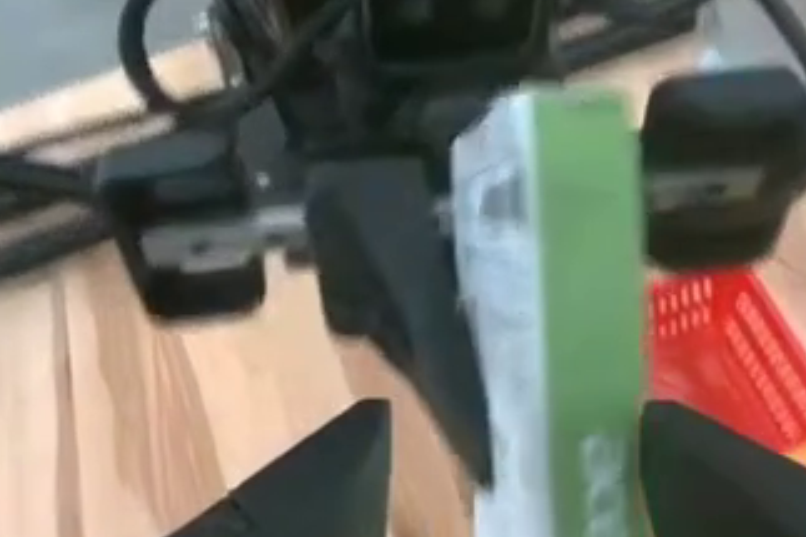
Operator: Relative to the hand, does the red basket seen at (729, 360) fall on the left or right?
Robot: Compared with the jaws, the red basket seen at (729, 360) is off to the right.
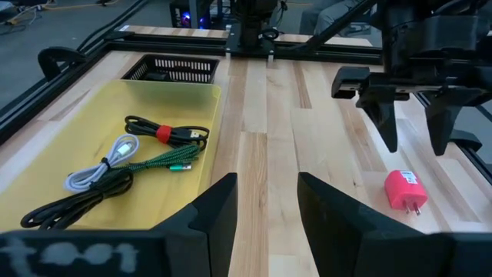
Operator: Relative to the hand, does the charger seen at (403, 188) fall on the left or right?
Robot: Compared with the jaws, the charger seen at (403, 188) is off to the right.
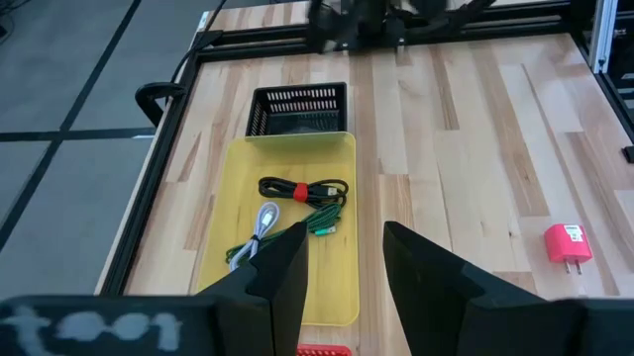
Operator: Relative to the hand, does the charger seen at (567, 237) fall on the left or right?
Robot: Compared with the jaws, the charger seen at (567, 237) is off to the right.
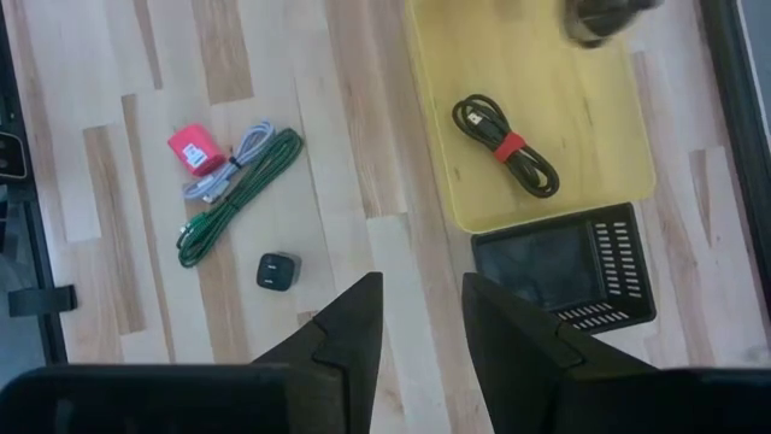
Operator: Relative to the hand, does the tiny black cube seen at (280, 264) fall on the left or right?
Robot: Compared with the jaws, the tiny black cube seen at (280, 264) is off to the left.
